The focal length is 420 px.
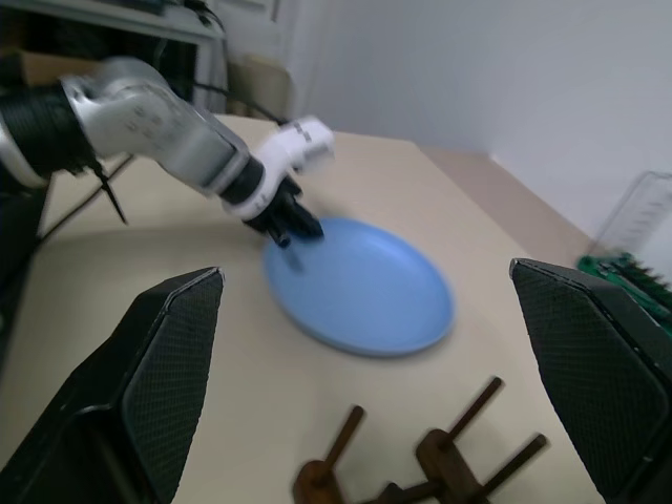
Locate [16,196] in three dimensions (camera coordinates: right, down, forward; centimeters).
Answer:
(-23.1, -4.1, 30.0)

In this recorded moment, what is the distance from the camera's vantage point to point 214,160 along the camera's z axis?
336 mm

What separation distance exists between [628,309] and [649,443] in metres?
0.021

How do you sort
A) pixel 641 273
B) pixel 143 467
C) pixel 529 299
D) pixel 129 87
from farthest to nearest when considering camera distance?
pixel 641 273 → pixel 129 87 → pixel 529 299 → pixel 143 467

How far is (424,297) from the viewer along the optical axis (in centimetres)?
43.1

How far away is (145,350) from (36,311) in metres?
0.312

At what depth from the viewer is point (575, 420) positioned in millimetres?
77

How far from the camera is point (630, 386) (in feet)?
0.206

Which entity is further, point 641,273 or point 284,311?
point 641,273

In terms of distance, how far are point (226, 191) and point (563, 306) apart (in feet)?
1.052

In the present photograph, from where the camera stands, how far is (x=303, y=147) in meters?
0.391

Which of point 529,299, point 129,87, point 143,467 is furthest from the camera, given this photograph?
point 129,87

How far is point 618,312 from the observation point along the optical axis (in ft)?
0.227

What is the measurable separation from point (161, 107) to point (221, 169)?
69 mm

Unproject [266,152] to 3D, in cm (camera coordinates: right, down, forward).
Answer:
(-6.0, -9.3, 38.5)

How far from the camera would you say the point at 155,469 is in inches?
2.52

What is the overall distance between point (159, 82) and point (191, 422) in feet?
0.913

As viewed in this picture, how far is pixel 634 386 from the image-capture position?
0.062 meters

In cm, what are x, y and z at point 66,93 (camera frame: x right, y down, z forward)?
(-17.7, -10.6, 27.4)

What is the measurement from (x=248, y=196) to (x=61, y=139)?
0.147 metres

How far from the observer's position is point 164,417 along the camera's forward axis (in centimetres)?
6.7

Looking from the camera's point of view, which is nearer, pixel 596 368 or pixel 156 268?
pixel 596 368

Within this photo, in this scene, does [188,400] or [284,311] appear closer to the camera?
[188,400]
